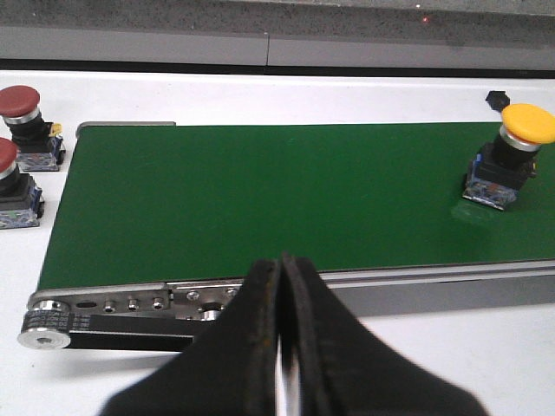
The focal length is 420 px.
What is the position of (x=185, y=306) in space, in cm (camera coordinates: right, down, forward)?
(-6.1, 7.7, 27.8)

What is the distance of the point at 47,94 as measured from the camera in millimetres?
478

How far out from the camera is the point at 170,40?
0.502 meters

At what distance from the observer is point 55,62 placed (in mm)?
518

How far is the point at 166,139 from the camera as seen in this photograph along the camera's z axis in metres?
0.351

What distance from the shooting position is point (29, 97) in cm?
35.8

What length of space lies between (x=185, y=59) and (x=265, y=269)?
0.472m

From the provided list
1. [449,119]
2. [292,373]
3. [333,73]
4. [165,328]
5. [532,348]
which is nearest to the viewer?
[292,373]

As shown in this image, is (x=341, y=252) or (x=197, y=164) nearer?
(x=341, y=252)

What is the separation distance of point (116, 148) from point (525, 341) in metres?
0.356

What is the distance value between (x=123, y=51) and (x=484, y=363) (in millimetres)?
488

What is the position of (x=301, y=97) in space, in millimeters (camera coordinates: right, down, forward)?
(28, -112, 522)

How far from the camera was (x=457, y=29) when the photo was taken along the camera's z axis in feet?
1.713

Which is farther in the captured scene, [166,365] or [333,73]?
[333,73]

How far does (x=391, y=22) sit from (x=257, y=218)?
0.332 meters

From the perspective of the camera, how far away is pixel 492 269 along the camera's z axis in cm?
30.0

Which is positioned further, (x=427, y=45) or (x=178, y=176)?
(x=427, y=45)

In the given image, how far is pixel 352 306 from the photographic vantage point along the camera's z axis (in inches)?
13.51

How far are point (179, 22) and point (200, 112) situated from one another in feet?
0.334

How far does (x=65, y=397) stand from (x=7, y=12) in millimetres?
396

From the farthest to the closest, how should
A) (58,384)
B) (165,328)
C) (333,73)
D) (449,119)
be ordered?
(333,73) > (449,119) > (58,384) > (165,328)

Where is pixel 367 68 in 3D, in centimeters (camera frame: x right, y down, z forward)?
(11.8, -15.9, 56.7)

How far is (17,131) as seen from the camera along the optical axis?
14.37 inches
